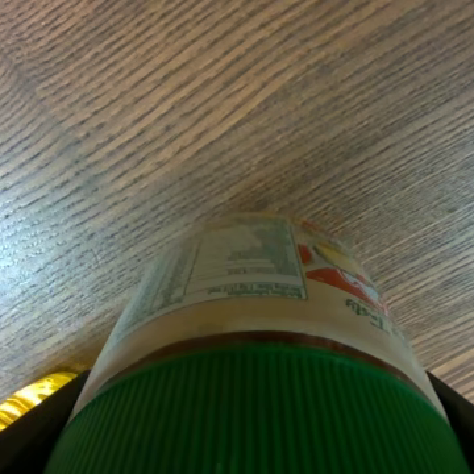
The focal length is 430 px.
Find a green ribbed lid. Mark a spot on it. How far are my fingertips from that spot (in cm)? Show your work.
Where the fingertips would meet: at (259, 392), depth ≈ 9.5 cm
Green ribbed lid: at (269, 407), depth ≈ 5.7 cm
Ahead = object depth - fingertip depth = 5.7 - 9.5 = -3.8 cm
Right of the fingertips ≈ 0.1 cm
Down from the fingertips ≈ -1.2 cm
Distance = √(ahead² + right² + down²) = √((-3.8)² + 0.1² + (-1.2)²) = 4.0 cm
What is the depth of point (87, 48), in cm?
13.4
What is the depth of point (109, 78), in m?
0.136
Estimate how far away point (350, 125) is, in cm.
14.1
